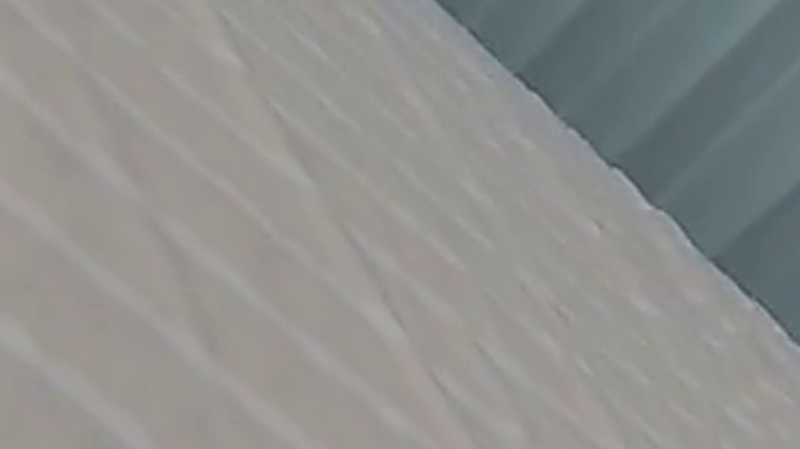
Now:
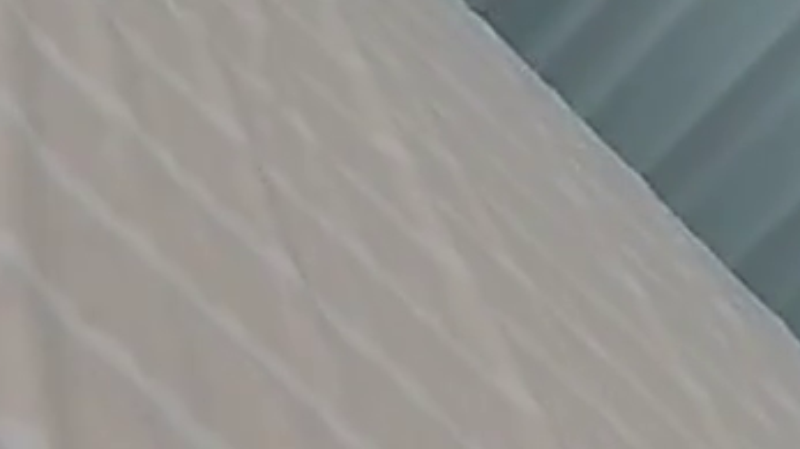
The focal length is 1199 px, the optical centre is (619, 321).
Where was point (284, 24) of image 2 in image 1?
out of view
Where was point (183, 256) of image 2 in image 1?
out of view
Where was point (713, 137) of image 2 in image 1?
out of view
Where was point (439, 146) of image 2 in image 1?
out of view
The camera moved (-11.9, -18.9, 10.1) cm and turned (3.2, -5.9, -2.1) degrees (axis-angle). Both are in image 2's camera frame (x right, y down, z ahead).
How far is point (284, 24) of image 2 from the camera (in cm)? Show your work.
Same point in image 1: out of view, so can't triangulate
Depth by eye ~ 82.0 cm
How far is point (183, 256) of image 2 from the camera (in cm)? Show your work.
Same point in image 1: out of view, so can't triangulate
Depth by eye ~ 53.6 cm
